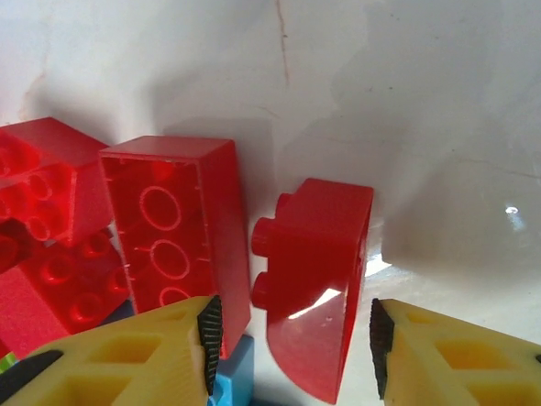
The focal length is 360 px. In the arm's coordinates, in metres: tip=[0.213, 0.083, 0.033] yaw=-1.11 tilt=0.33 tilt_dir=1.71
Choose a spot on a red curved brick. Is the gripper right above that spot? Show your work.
Red curved brick: pixel (316, 279)
Where the gripper would land: (296, 314)
Offset right in the image ≈ 0.006 m
Offset up in the image ≈ 0.017 m
Image right, in the arm's axes = (cos(yaw), sin(yaw)) = (cos(-1.11), sin(-1.11)) = (0.445, -0.896)
Image up, in the arm's axes = (-sin(yaw), cos(yaw)) = (0.896, 0.445)
Move = offset right × image right + offset up × image up = 0.006 × (0.445, -0.896) + 0.017 × (0.896, 0.445) = (0.018, 0.002) m
New position = tip + move = (0.213, 0.083) + (0.018, 0.002) = (0.231, 0.085) m
Distance to move = √(0.018² + 0.002²) = 0.018 m
Lined up (within 0.02 m)? 0.018 < 0.02, so yes
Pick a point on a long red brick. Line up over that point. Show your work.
Long red brick: pixel (174, 232)
Where the gripper would land: (296, 314)
Offset right in the image ≈ -0.036 m
Offset up in the image ≈ 0.018 m
Image right, in the arm's axes = (cos(yaw), sin(yaw)) = (cos(-1.11), sin(-1.11)) = (0.445, -0.896)
Image up, in the arm's axes = (-sin(yaw), cos(yaw)) = (0.896, 0.445)
Move = offset right × image right + offset up × image up = -0.036 × (0.445, -0.896) + 0.018 × (0.896, 0.445) = (0.000, 0.040) m
New position = tip + move = (0.213, 0.083) + (0.000, 0.040) = (0.213, 0.123) m
Distance to move = √(0.000² + 0.040²) = 0.040 m
Lined up before moving (within 0.02 m)? 0.040 ≥ 0.02, so no
